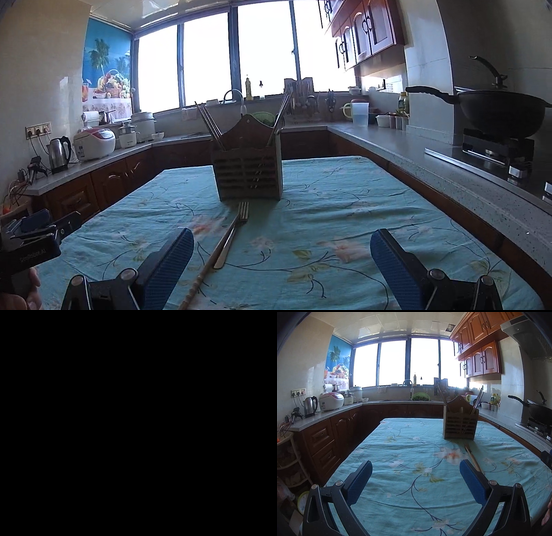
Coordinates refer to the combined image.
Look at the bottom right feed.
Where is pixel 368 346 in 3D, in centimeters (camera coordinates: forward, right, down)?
(167.7, -111.4, -191.4)

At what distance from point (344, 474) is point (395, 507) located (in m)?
0.160

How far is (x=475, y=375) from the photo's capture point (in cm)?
123.3

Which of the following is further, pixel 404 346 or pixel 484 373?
pixel 404 346

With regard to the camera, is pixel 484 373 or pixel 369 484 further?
pixel 484 373

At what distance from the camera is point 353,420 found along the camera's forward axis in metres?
1.214

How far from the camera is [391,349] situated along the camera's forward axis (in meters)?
1.758

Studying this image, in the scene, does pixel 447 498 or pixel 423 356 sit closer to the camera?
pixel 447 498

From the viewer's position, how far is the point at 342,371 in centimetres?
154.9

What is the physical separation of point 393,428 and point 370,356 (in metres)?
2.233

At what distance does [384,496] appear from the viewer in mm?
173

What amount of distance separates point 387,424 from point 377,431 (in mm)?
123

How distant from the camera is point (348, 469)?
9.00 inches

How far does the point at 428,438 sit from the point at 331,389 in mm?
1785

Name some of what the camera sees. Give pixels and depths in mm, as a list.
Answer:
- fork (467, 447): 355 mm
- holder (460, 424): 409 mm

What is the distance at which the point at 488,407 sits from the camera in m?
1.101

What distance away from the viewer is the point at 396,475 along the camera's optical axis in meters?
0.232

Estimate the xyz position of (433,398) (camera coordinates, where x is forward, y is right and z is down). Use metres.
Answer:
(1.841, 0.304, -0.567)
